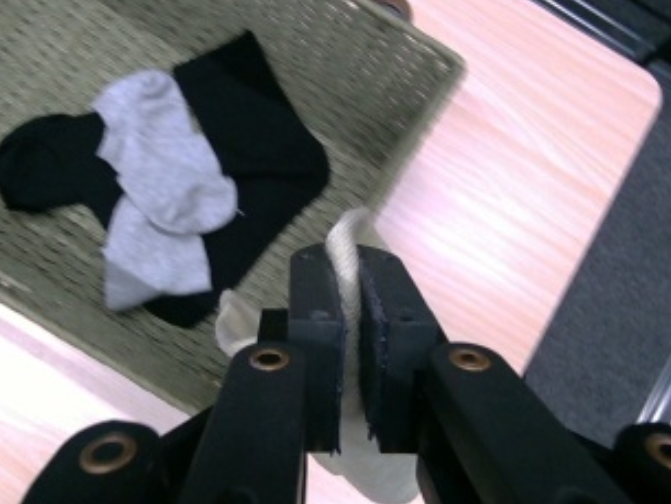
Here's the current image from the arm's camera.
**Question:** Locate the basket and estimate the distance from the camera (inches).
**Answer:** 383,58, 12.6 inches

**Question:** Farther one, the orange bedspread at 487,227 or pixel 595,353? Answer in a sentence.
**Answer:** I'd need a view that shows the orange bedspread, and this one doesn't.

**Question:** Measure how far pixel 454,27 and pixel 427,71 are from each other. Report lengths in inches. Answer in a sentence.
**Answer:** The actual distance between pixel 454,27 and pixel 427,71 is close to 5.8 inches.

**Question:** Pixel 405,430 is how far from the camera? Report lengths in inches. Answer in a sentence.
**Answer:** From where the picture was taken, pixel 405,430 is about 3.1 inches away.

